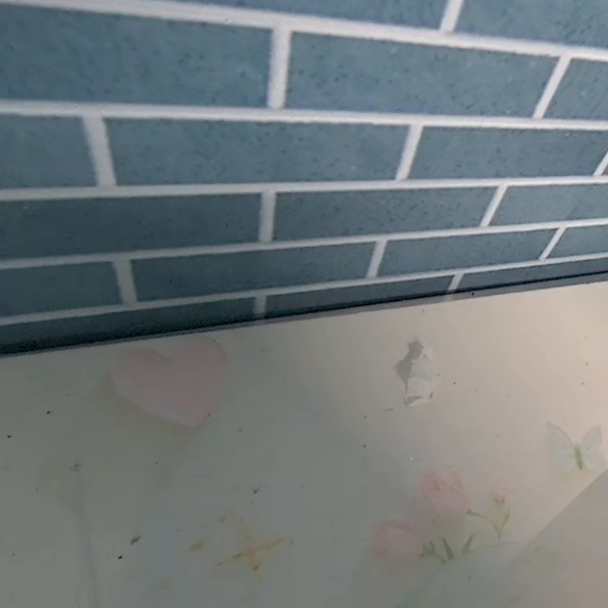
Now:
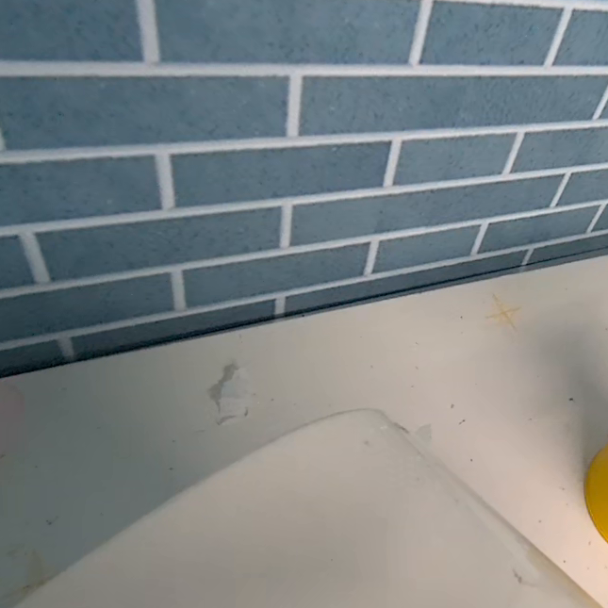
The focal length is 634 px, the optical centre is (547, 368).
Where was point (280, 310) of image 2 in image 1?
[454, 286]
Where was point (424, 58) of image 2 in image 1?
out of view
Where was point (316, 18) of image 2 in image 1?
out of view
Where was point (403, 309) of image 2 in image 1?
[573, 300]
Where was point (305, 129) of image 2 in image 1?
[551, 112]
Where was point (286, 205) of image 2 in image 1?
[501, 186]
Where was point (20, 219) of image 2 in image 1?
[269, 177]
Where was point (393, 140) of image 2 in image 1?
out of view
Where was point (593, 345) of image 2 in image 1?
out of view
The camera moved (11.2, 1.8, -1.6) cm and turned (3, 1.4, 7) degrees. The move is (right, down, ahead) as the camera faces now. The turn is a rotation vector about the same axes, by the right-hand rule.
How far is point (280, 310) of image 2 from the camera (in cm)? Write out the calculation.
Match in image 1: (454, 286)
Lens distortion: small
Corrected for the turn = (454, 286) rotated by (-3, -1.4, -7) degrees = (431, 332)
Shift in x = 431 - 280 = 151 px
Pixels from centre = 431 - 547 = -116 px
Depth = (focal length * move right - pixels from centre * move ahead) / shift = (634 * 11.2 - (-116) * (-1.6)) / 151 = (7100.8 - 185.6) / 151 = 6915.2 / 151 = 45.8 cm
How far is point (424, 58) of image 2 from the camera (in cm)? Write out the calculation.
Match in image 1: out of view, so can't triangulate
Depth: about 35.0 cm
